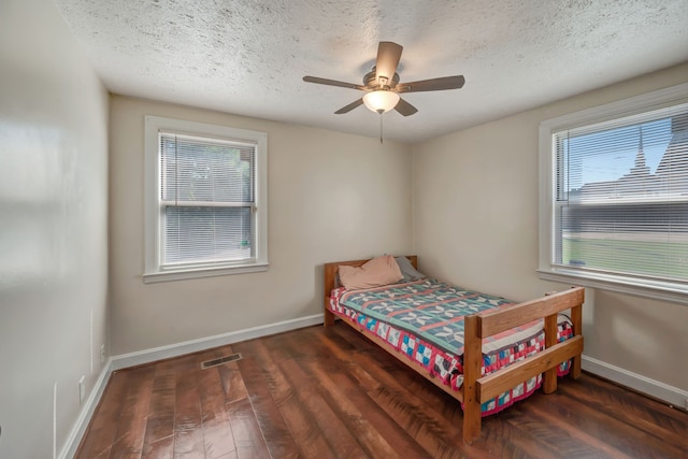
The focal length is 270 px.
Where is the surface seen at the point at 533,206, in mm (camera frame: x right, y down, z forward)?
(1877, -223, 2711)

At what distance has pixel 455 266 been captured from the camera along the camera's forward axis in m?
3.53

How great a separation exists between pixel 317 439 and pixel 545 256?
251cm

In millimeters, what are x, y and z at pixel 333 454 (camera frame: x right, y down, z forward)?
(-57, 1262, 1539)

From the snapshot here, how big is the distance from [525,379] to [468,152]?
246cm

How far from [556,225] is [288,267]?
2.77 m

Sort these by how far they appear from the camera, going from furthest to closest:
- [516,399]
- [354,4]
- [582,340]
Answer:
1. [582,340]
2. [516,399]
3. [354,4]

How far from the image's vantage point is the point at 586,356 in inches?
92.7

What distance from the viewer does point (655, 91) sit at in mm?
1999

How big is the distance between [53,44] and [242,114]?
156 centimetres

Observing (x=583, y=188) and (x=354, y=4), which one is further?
(x=583, y=188)

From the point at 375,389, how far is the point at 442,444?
2.04ft

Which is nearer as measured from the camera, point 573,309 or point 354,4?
point 354,4

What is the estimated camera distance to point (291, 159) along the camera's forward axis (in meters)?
3.21

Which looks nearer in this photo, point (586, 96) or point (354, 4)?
point (354, 4)

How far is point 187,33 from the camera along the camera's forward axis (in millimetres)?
1624

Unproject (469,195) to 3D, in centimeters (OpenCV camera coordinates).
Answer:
(152, -42, 332)

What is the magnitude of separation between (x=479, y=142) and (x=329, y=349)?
2846 mm

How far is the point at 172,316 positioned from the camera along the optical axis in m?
2.64

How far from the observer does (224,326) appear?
9.45ft

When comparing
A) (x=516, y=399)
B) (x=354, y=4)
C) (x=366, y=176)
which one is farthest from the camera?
(x=366, y=176)

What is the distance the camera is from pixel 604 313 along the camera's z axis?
2.25m

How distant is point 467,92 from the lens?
237 cm
